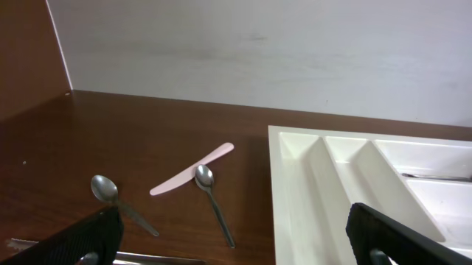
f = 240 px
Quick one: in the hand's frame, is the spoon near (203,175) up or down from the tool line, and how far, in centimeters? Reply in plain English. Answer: For the arm to point straight at the spoon near (203,175), its up/down shift in the tool frame is 13.7 centimeters down.
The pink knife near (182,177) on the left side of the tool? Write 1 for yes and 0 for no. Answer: 1
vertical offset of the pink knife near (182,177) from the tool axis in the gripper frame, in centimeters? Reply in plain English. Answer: For the arm to point straight at the pink knife near (182,177), its up/down shift in the gripper's own frame is 15.1 centimeters down.
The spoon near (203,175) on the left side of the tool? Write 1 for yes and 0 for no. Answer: 1
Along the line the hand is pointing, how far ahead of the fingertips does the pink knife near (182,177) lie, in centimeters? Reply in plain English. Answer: The gripper's remaining advance to be level with the pink knife near (182,177) is 22.9 centimeters.
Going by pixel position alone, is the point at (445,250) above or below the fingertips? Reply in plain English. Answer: The point at (445,250) appears below the fingertips in the photo.
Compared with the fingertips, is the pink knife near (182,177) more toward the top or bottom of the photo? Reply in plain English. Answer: The pink knife near (182,177) is nearer the top of the photo than the fingertips.
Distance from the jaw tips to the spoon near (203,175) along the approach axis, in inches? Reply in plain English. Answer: The approach depth from the fingertips to the spoon near (203,175) is about 8.5 inches.
